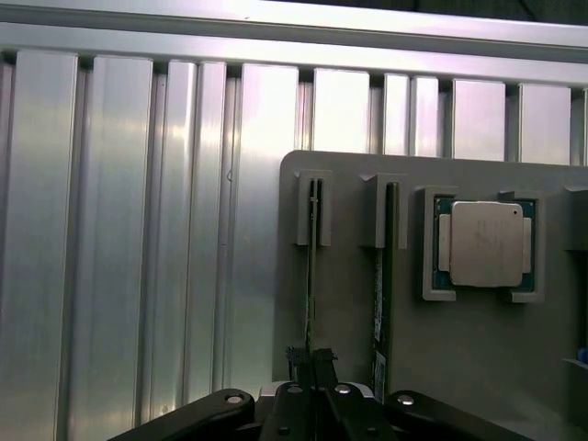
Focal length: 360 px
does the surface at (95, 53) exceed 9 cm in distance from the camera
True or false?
true
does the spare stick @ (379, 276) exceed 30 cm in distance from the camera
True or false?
false
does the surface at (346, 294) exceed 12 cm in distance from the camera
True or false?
true
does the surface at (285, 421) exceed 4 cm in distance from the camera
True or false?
true
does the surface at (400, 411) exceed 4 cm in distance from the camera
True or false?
true
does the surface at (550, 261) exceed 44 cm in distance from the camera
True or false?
false
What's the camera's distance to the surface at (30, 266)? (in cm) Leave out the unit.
18.7
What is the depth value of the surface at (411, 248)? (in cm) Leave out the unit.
19.0
